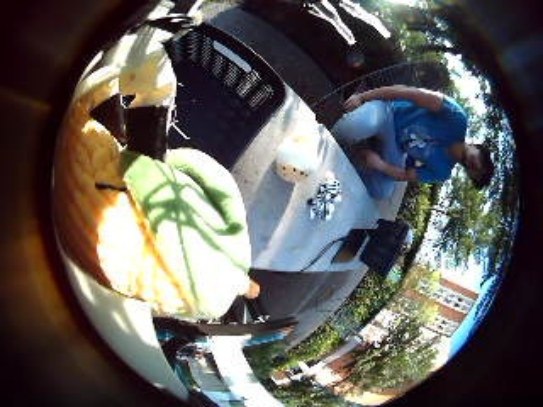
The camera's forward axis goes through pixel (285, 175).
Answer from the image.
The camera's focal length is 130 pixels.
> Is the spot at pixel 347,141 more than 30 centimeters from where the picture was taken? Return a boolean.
True
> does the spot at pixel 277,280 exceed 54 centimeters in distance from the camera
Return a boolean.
True
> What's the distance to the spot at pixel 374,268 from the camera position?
80.0 centimeters.
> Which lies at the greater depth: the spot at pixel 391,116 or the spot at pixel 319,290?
The spot at pixel 319,290.
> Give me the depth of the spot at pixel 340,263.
79.1 centimeters.
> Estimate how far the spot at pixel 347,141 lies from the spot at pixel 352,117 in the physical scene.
13.4 centimeters.
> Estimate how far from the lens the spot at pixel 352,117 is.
50.0 centimeters.
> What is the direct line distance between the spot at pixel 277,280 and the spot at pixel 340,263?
81.1 centimeters.
